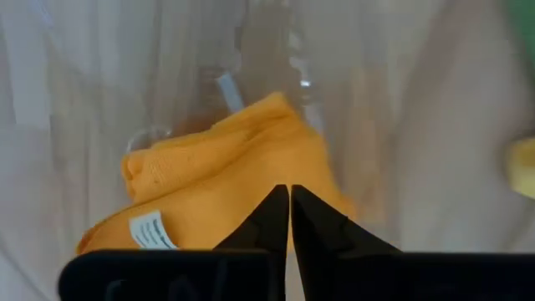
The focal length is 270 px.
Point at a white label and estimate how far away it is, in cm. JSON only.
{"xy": [147, 230], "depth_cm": 15.0}
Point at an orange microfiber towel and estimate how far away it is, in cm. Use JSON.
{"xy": [203, 176], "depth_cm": 15.2}
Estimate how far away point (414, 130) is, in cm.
18.3
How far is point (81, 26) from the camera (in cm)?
15.5
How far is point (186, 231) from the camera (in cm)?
15.3
